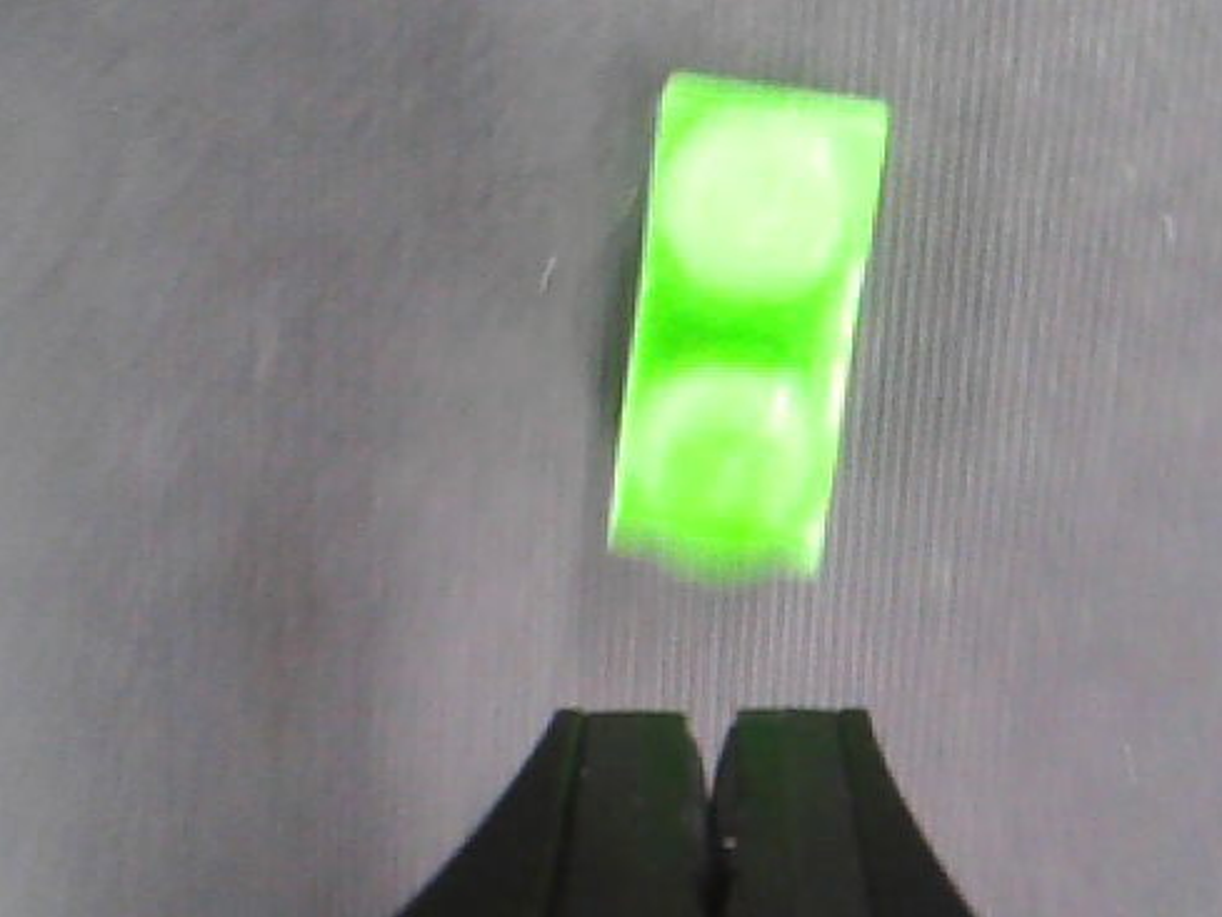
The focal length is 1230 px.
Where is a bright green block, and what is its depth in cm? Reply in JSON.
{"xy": [763, 171], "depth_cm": 16.8}
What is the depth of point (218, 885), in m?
0.229
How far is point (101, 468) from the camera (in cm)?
21.6
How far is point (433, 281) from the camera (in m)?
0.206
